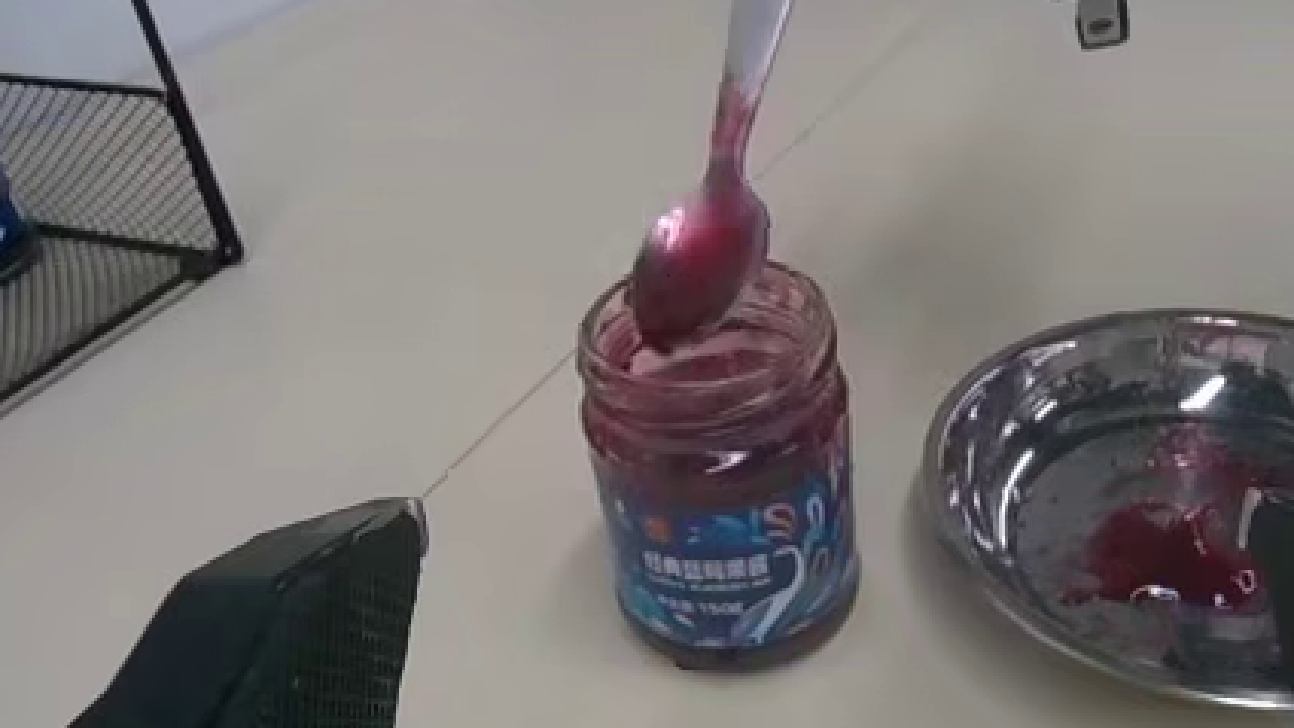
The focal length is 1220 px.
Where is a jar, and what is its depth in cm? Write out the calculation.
Location: (717, 437)
Edge pixels: (601, 487), (848, 452)
Span in pixels = sqrt((848 - 601)**2 + (487 - 452)**2) = 249 px
Physical span ~ 5.2 cm
Distance = focal length * physical span / span in pixels = 1220 * 5.2 / 249 = 25.5 cm
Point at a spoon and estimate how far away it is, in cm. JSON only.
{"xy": [701, 254], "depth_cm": 24.0}
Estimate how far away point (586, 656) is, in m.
0.287
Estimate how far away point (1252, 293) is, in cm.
37.5
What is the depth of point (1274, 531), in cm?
9.8
